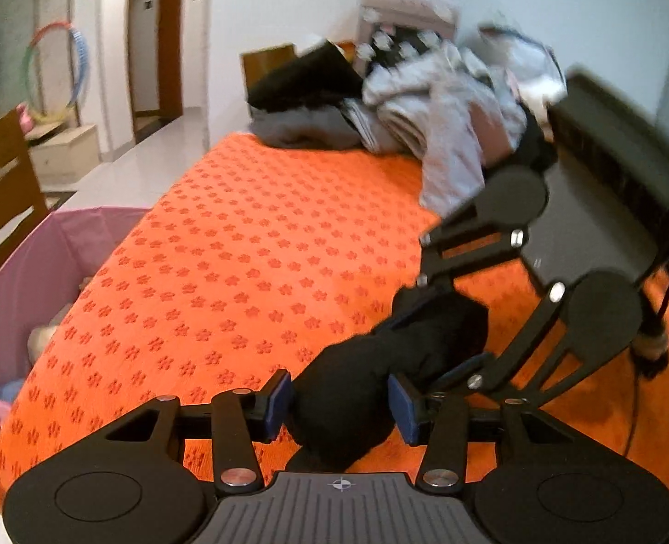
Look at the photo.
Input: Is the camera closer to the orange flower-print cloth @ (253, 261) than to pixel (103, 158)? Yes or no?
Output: yes
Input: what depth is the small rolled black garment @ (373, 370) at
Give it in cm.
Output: 14.4 centimeters
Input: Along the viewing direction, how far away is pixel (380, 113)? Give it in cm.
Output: 46.7 centimeters
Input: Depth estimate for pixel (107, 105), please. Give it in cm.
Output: 220.3 centimeters
